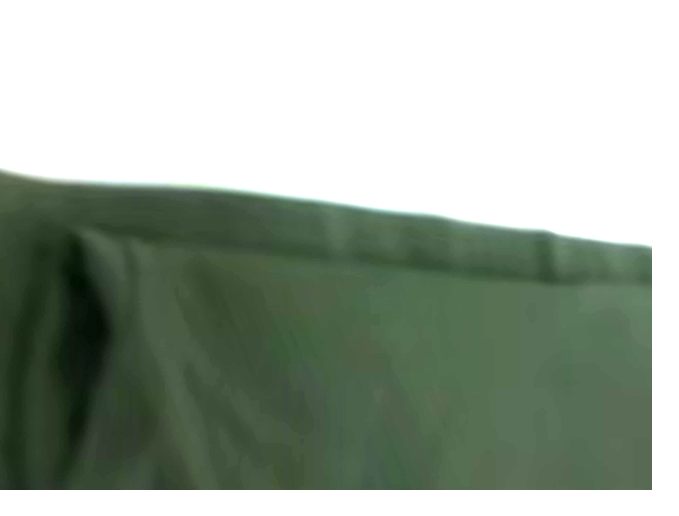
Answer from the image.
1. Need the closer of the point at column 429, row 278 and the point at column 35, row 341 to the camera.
the point at column 35, row 341
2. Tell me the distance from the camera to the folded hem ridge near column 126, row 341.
about 25 cm
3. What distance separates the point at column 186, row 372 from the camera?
about 26 cm
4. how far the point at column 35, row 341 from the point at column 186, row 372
about 5 cm
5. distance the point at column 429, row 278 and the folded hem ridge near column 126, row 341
about 14 cm
